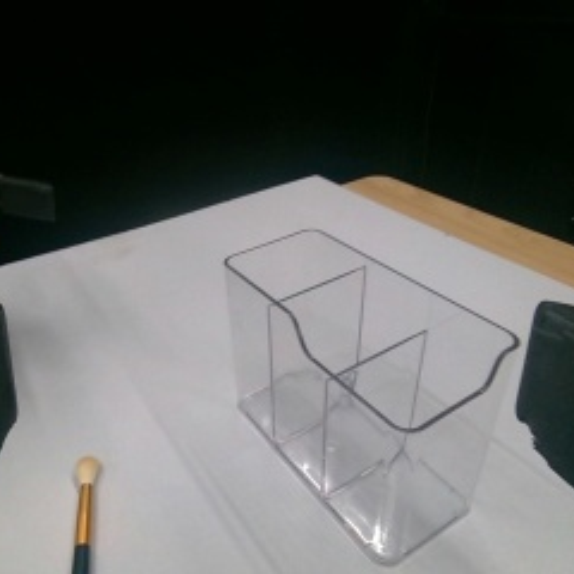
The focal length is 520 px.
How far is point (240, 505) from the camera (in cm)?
26.3
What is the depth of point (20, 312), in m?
0.434
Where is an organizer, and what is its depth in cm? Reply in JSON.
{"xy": [371, 374], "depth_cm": 23.1}
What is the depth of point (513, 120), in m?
1.429
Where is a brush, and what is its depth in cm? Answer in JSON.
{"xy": [89, 465], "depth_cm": 28.3}
